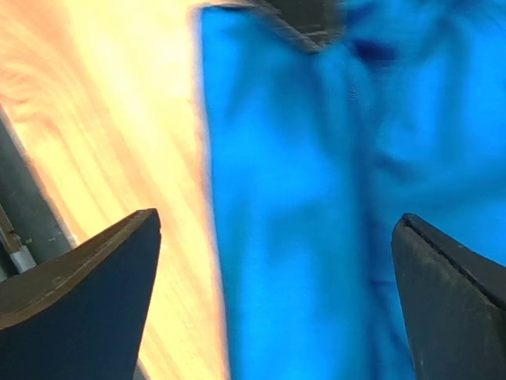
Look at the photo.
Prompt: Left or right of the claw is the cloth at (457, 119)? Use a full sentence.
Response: Aligning the TCP with the cloth requires a shift to the right.

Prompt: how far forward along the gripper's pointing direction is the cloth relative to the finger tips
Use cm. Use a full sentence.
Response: The gripper's remaining advance to be level with the cloth is 5.4 centimetres.

